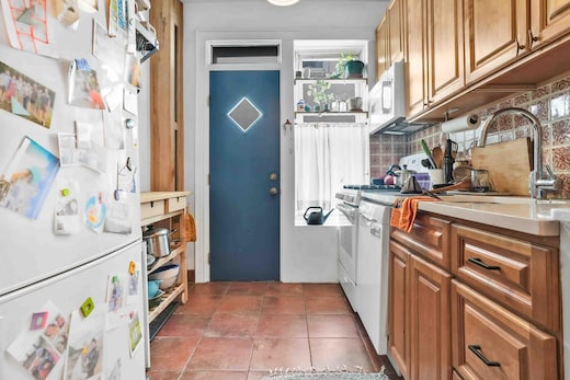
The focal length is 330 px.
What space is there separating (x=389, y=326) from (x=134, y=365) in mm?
1164

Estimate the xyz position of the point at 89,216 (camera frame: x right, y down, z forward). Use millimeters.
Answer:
(-567, 75, 979)

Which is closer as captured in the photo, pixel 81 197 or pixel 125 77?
pixel 81 197

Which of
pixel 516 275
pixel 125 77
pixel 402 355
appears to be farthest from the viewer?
pixel 402 355

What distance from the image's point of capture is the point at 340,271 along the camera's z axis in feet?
9.91

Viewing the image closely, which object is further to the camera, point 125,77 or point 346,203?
point 346,203

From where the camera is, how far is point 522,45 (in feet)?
3.81

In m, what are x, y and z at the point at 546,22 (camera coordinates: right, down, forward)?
(0.87, -0.56, 1.06)

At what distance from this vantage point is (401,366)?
150cm

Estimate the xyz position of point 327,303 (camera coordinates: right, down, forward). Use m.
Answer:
(0.34, 0.90, 2.67)

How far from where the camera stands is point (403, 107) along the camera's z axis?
7.64 ft

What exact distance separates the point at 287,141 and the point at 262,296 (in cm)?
143

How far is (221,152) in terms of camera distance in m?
3.23

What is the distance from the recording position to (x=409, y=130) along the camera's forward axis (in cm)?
295

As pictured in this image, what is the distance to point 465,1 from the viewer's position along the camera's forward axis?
4.93 ft

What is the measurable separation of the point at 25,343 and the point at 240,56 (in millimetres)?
3029

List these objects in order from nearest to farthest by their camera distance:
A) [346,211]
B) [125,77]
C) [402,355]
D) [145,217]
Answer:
[125,77]
[402,355]
[145,217]
[346,211]

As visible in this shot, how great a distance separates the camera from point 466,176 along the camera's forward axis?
1.81 metres

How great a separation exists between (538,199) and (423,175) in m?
1.30

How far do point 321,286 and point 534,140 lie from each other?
85.5 inches

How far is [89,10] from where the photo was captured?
99cm

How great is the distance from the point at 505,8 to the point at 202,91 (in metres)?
2.57

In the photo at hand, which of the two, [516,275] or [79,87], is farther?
[79,87]
